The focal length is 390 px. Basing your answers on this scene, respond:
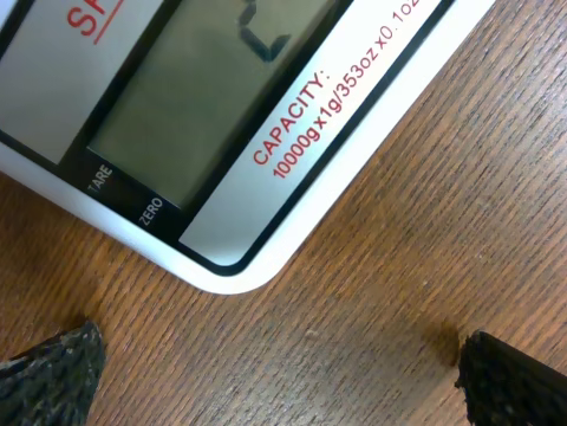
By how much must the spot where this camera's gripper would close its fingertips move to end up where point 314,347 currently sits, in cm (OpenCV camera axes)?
(0.8, 0.1, 0.5)

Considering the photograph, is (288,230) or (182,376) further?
(182,376)

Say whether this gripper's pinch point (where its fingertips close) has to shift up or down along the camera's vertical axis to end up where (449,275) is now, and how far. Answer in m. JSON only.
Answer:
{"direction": "up", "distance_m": 0.018}

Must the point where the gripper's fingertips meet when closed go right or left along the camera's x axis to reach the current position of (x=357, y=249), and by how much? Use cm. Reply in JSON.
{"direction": "right", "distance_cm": 1.8}

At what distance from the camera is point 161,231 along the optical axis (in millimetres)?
74

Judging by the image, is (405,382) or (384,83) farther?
(405,382)

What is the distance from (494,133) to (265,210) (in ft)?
0.19

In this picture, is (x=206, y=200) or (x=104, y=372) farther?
(x=104, y=372)

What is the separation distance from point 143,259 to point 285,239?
3.9 cm

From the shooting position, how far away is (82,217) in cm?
7.2

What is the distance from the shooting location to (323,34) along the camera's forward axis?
67mm

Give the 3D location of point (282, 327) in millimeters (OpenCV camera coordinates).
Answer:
(0, 29, 98)

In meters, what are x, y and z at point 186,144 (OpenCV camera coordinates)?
(-0.018, -0.012, 0.070)

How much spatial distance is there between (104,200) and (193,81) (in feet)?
0.09

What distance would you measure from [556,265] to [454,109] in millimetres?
48

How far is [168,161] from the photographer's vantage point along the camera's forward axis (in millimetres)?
70

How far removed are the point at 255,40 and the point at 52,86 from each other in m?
0.04

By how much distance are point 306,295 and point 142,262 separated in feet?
0.14

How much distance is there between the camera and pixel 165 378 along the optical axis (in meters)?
0.10

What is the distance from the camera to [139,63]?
2.57 inches

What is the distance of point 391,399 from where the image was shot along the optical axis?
103mm

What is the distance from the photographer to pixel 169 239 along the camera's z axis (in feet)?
0.24

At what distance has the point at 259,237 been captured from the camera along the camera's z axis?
0.250 feet

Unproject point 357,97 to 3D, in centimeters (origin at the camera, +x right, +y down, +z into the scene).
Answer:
(1.4, -2.1, 7.0)

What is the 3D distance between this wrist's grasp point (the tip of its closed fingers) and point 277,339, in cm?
0.5
